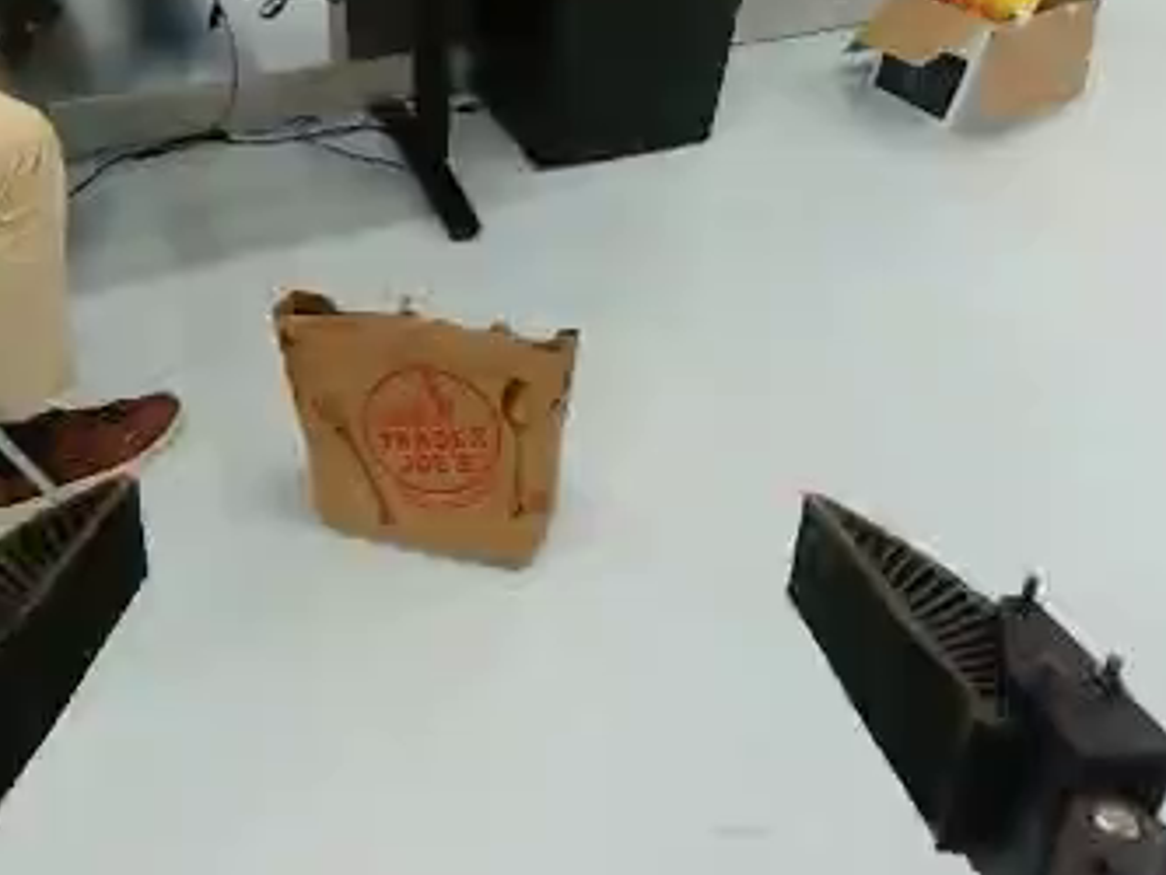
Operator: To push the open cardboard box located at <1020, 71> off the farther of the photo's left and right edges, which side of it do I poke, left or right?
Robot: right
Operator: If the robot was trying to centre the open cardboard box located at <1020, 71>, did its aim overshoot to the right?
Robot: no
